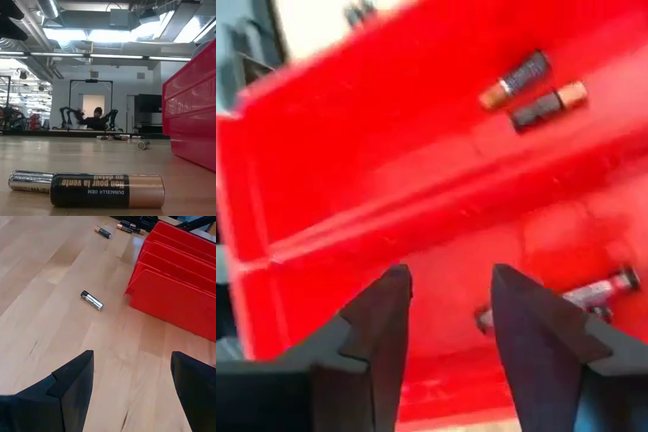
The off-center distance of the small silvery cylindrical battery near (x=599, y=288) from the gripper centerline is 95 mm right.
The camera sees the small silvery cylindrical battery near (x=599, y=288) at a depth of 226 mm.
